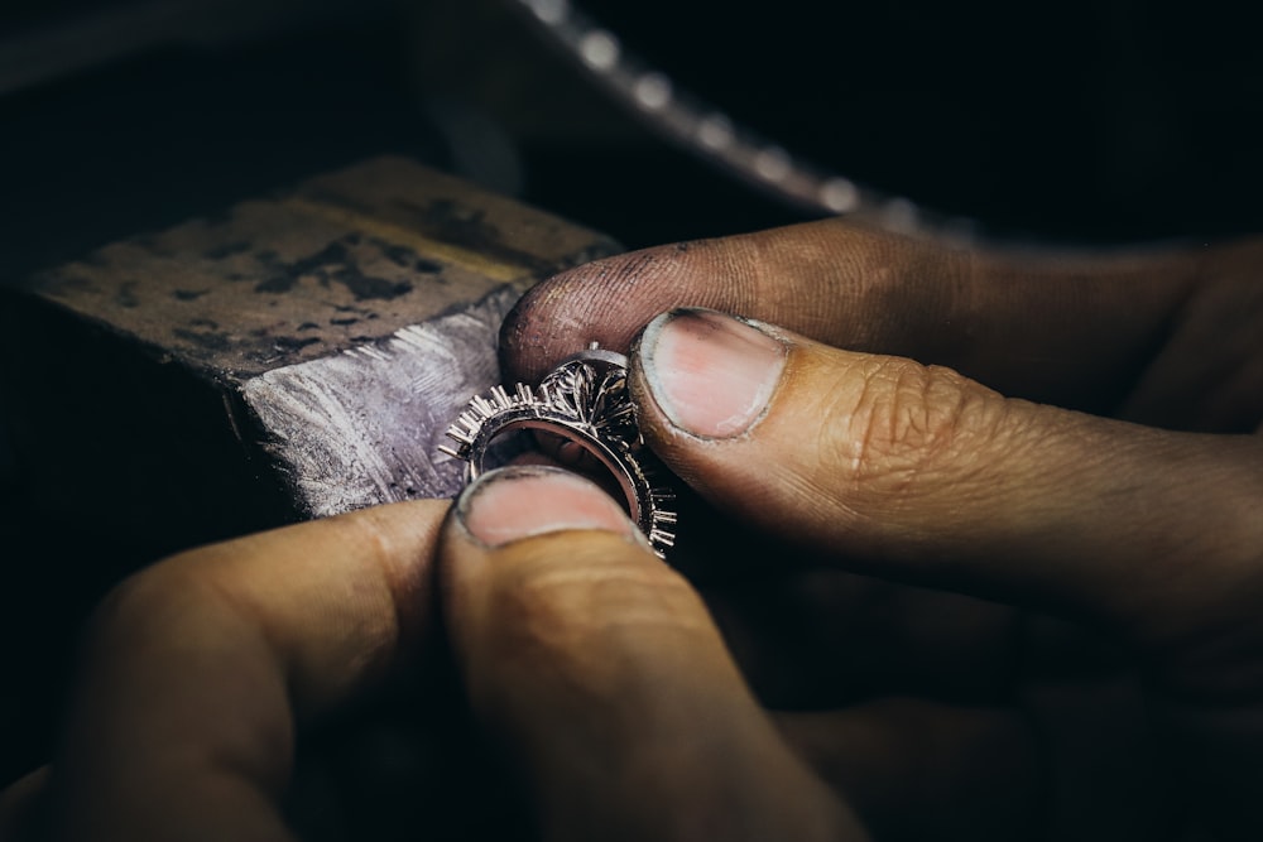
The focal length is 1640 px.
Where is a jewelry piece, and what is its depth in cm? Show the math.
Location: (582, 423)
Edge pixels: (476, 395), (673, 494)
Size in the image = sqrt((673 - 476)**2 + (494 - 395)**2) = 220 px
True size ~ 2.1 cm
Distance = focal length * true size / size in the image = 1640 * 2.1 / 220 = 15.7 cm
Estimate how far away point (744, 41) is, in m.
0.130
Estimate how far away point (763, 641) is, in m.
0.171
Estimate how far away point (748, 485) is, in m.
0.148
